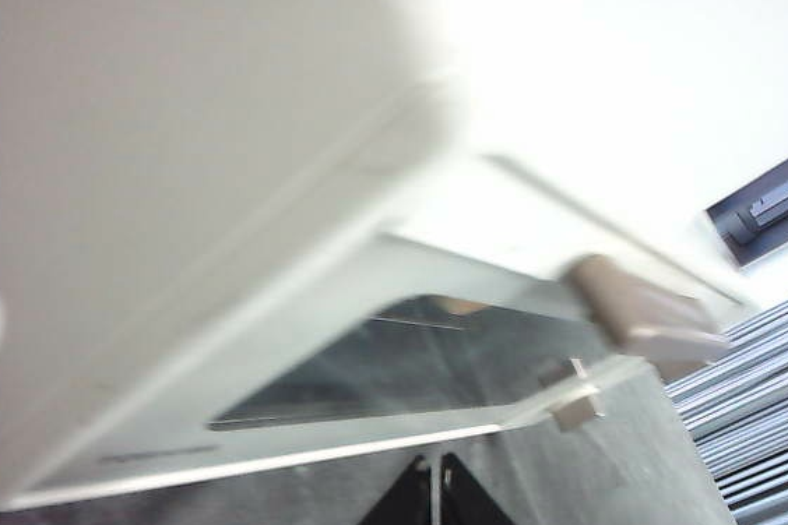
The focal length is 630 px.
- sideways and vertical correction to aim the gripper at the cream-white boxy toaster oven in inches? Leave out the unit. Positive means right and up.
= -1.1, 1.9
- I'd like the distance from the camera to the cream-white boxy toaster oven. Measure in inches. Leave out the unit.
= 4.7
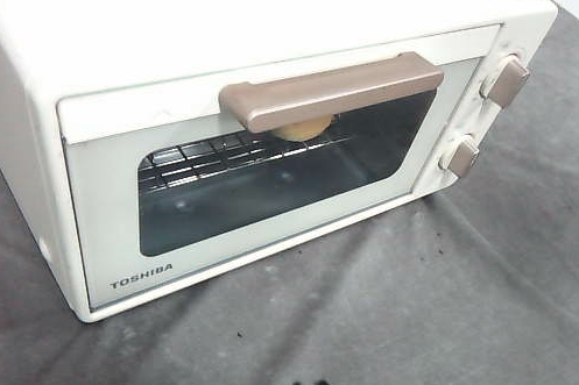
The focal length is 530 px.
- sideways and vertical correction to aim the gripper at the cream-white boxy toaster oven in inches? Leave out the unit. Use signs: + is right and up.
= -2.7, 1.6
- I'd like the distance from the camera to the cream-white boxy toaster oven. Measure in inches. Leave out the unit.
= 10.8
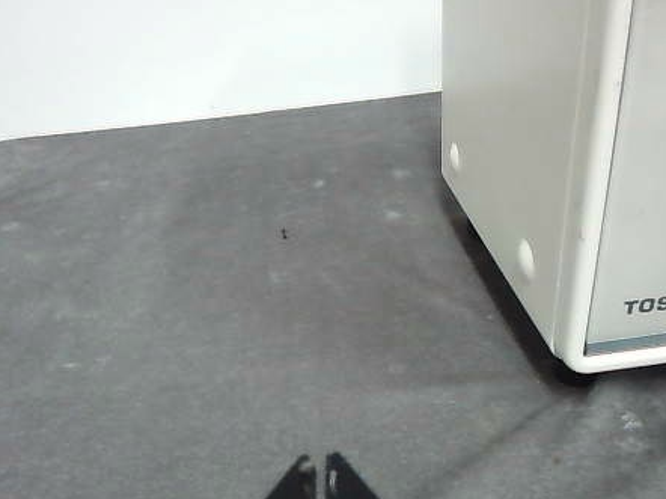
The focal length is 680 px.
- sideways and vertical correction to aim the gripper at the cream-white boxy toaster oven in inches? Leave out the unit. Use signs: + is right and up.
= 3.7, 2.2
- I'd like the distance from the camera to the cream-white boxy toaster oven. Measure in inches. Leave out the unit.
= 8.6
